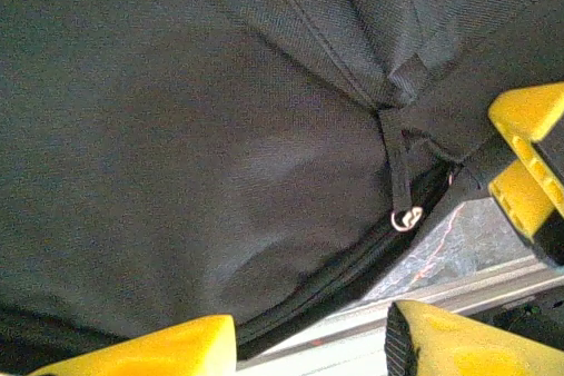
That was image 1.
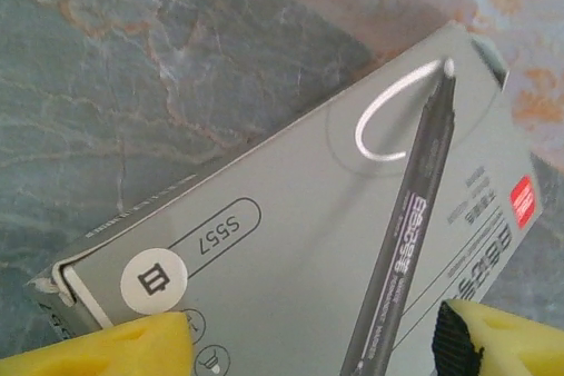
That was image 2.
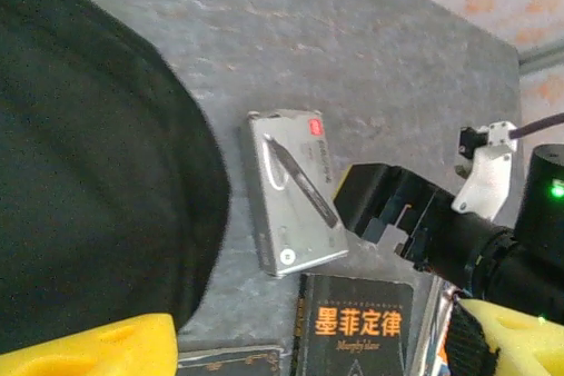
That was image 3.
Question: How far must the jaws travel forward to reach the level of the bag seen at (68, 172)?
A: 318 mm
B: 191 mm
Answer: B

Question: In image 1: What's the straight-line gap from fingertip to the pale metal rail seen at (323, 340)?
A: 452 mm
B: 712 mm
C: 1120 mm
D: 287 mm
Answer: D

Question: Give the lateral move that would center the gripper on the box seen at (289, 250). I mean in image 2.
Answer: left 5 mm

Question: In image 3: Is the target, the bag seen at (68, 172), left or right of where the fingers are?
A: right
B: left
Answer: B

